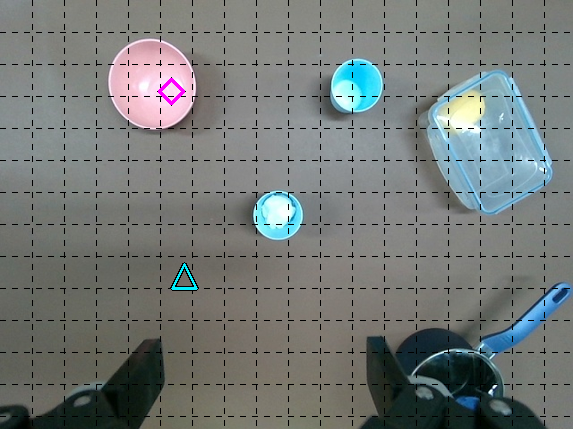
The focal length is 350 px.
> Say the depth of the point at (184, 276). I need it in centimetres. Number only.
63.1
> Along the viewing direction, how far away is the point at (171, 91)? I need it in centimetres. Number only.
57.4
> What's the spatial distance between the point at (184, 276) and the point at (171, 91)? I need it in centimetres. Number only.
32.5
